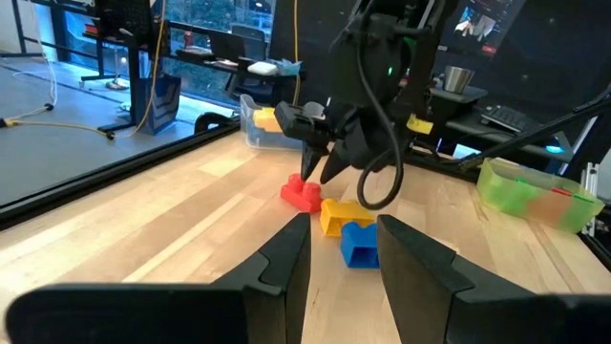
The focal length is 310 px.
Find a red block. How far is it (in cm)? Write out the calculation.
Position in the image: (300, 192)
Edge pixels: (296, 207), (309, 182)
Apparent span = sqrt((309 - 296)**2 + (207 - 182)**2) = 28 px
True span ~ 4.2 cm
Distance = focal length * true span / apparent span = 310 * 4.2 / 28 = 46.5 cm
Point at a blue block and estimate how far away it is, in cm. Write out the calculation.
Position in the image: (359, 238)
Edge pixels: (359, 226), (359, 268)
Apparent span = 268 - 226 = 42 px
True span ~ 4.9 cm
Distance = focal length * true span / apparent span = 310 * 4.9 / 42 = 36.2 cm
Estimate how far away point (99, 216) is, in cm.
36.0
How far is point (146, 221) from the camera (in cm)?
37.0
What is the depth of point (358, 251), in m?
0.373
